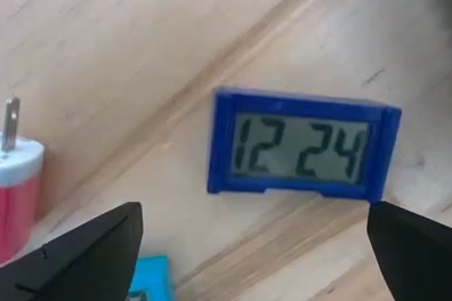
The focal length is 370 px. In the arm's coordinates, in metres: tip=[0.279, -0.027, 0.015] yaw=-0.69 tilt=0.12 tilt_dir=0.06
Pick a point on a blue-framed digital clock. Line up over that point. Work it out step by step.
Blue-framed digital clock: pixel (296, 141)
Spot straight below the gripper: (250, 192)
Offset right in the image ≈ 0.016 m
Offset up in the image ≈ 0.017 m
Image right, in the arm's axes = (cos(yaw), sin(yaw)) = (cos(-0.69), sin(-0.69)) = (0.771, -0.637)
Image up, in the arm's axes = (-sin(yaw), cos(yaw)) = (0.637, 0.771)
Move = offset right * image right + offset up * image up = 0.016 * (0.771, -0.637) + 0.017 * (0.637, 0.771) = (0.023, 0.003) m
Target = tip + move = (0.279, -0.027) + (0.023, 0.003) = (0.302, -0.024) m
Distance to move = sqrt(0.023^2 + 0.003^2) = 0.023 m
Lined up before the move (within 0.02 m)? 0.023 >= 0.02, so no
